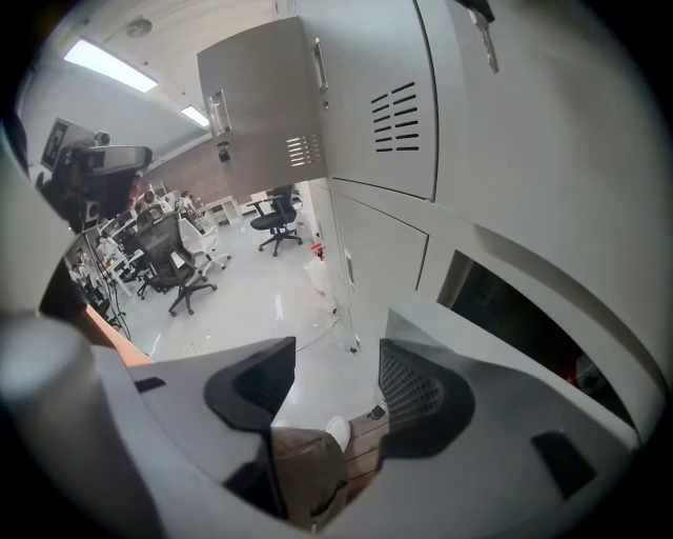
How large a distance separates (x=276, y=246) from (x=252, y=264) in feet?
1.283

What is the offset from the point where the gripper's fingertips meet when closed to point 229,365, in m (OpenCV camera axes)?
(-0.037, -0.011, -0.054)

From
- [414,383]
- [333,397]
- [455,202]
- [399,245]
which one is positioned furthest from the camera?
[333,397]

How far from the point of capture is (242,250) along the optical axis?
7.807 ft

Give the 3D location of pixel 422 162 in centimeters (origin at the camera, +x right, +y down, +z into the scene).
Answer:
(7.2, -8.6, 11.1)

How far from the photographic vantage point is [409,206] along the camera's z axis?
5.80 inches

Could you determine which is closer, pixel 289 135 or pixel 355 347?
pixel 289 135

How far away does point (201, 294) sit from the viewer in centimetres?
163.5

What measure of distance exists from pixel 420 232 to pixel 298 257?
6.074ft

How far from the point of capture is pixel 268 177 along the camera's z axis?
333mm

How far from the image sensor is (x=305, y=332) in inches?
42.88

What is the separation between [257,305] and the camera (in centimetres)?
137.4

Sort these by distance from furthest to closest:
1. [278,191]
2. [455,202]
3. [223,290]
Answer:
[278,191] > [223,290] > [455,202]

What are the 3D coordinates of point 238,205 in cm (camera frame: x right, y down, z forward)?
(-270.6, -162.2, 382.3)

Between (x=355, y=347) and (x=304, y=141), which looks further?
(x=355, y=347)

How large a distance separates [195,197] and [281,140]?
16.406 feet

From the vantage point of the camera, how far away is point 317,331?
1080 millimetres

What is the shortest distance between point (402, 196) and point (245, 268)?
2.172 metres

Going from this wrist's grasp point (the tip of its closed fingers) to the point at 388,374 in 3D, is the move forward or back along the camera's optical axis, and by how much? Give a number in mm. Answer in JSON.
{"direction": "back", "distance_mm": 24}

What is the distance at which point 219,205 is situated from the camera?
3.678m

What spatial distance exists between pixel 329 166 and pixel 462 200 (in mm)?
300

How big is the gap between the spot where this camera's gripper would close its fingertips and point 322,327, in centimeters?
107.1

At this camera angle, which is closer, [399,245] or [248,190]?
[399,245]

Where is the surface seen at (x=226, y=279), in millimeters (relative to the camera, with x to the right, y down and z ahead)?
(-1408, 190, 1796)

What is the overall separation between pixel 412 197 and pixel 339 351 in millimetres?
1010

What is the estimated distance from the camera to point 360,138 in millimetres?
175

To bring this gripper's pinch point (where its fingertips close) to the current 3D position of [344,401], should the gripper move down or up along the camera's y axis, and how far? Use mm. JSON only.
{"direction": "down", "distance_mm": 681}
